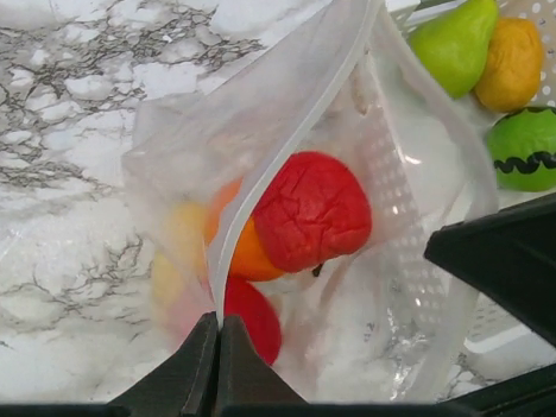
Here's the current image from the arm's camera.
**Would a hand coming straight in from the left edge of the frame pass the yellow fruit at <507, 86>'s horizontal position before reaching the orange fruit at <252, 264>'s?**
no

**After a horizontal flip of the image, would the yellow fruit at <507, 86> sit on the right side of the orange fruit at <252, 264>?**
no

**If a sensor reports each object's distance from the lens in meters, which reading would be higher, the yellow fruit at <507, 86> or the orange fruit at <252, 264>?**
the yellow fruit

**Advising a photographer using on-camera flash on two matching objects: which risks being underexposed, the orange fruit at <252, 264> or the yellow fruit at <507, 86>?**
the yellow fruit

